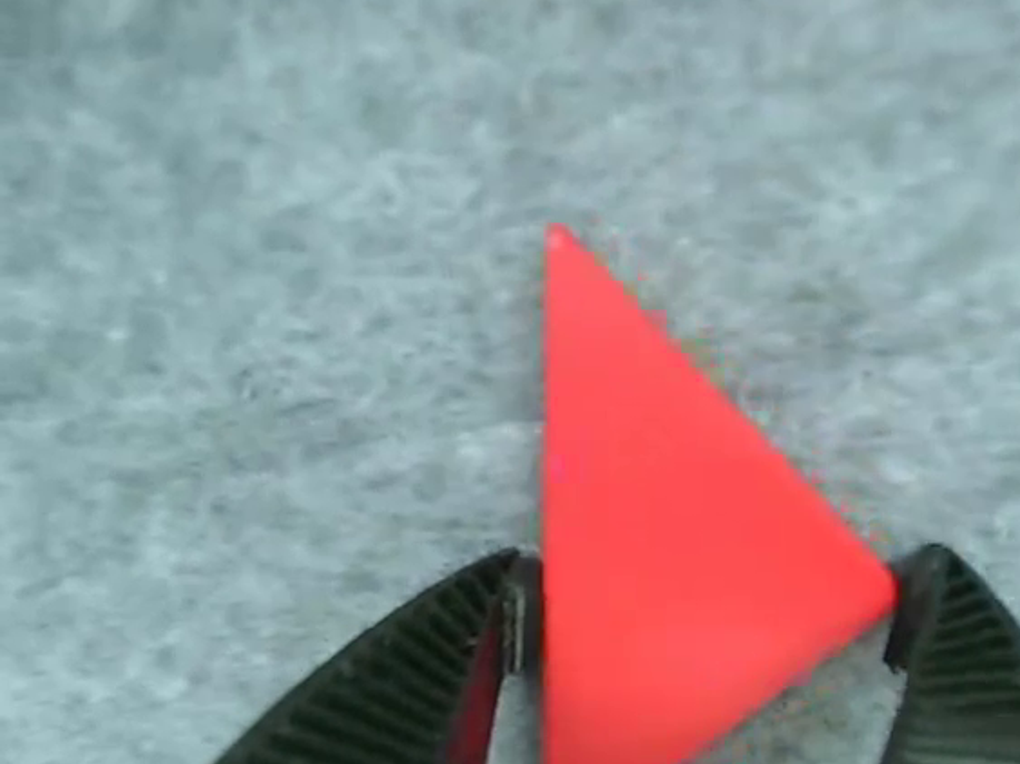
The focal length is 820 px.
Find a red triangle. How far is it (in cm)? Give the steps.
Pixel: (707, 578)
Edge pixels: (544, 528), (846, 528)
Size in pixels = 846 - 544 = 302 px
Physical size: about 3.9 cm
Depth = focal length * physical size / size in pixels = 820 * 3.9 / 302 = 10.6 cm
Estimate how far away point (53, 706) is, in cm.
12.5
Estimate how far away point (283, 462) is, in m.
0.110
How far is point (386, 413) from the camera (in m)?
0.108
